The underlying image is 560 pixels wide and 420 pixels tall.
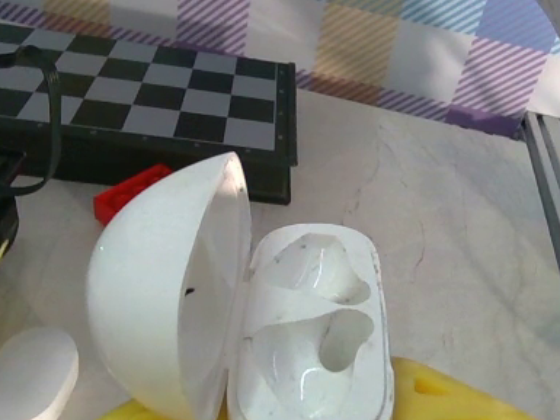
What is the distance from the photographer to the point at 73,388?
32.4 centimetres

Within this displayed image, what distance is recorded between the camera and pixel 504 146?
0.60 m

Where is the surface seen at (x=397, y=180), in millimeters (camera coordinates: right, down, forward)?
(109, -27, 522)

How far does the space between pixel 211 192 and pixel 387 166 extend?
47.9cm

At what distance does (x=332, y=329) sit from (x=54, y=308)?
0.33 metres

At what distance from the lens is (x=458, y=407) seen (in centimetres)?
7.0

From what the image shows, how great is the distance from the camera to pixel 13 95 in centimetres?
46.5

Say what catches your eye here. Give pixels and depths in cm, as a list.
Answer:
- white charging case (310, 372): 7.0 cm

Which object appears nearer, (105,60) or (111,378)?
(111,378)

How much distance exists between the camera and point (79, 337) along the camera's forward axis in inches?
13.75

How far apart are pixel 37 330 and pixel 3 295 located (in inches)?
2.43

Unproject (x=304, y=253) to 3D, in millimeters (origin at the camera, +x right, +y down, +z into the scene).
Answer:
(4, 7, 91)

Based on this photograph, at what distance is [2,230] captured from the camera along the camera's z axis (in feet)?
1.04

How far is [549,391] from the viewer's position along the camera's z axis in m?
0.36

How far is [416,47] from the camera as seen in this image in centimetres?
65.7

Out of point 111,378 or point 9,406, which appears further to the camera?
point 111,378

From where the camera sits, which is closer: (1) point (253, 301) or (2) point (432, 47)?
(1) point (253, 301)

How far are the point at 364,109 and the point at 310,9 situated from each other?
14.4 centimetres
